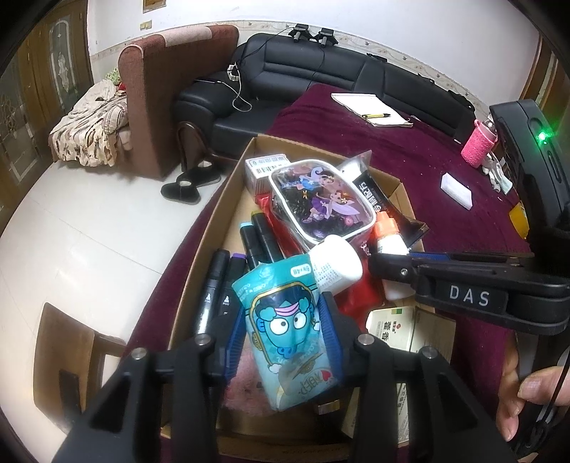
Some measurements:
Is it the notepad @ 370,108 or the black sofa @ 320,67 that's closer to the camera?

The notepad.

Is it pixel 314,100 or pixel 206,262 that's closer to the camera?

Pixel 206,262.

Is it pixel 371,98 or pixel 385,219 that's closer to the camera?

Pixel 385,219.

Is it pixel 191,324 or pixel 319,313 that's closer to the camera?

Pixel 319,313.

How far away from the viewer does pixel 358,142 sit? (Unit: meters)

0.376 meters.

